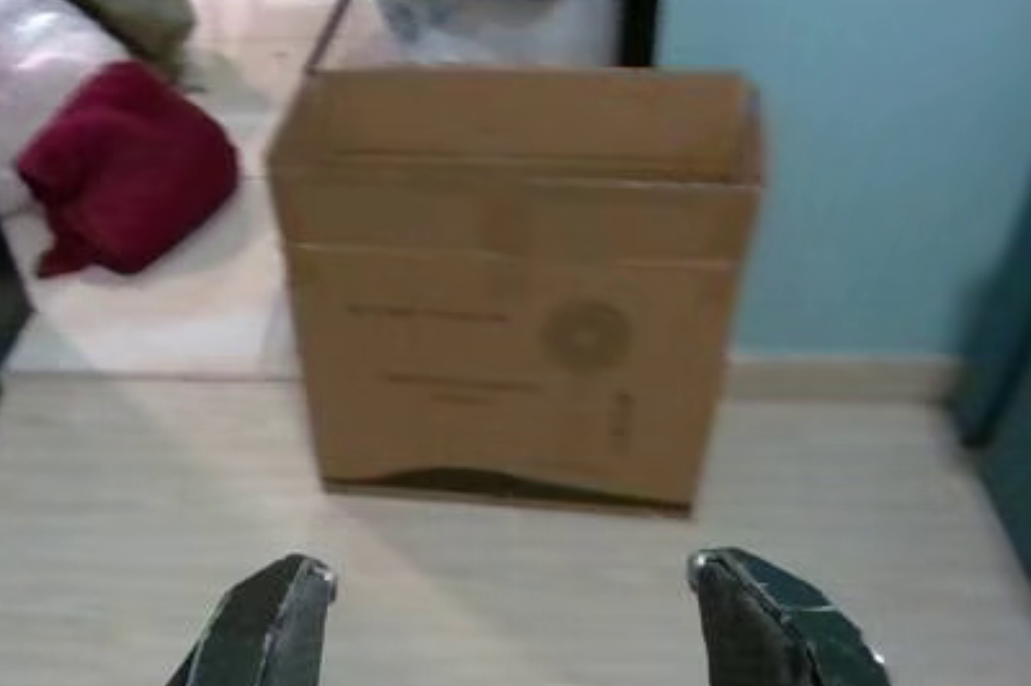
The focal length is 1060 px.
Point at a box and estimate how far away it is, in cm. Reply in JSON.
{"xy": [514, 282], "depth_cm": 89.0}
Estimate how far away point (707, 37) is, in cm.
90.9
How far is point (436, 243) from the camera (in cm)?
87.4
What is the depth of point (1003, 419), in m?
1.044
